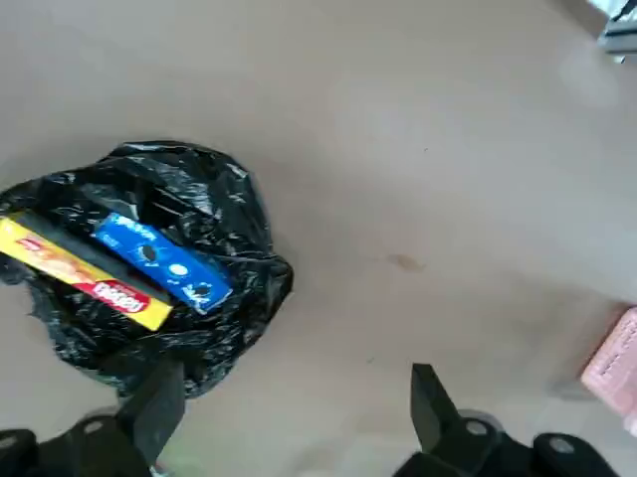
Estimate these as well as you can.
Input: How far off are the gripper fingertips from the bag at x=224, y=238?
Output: 331 mm.
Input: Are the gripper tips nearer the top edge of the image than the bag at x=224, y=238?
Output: No.
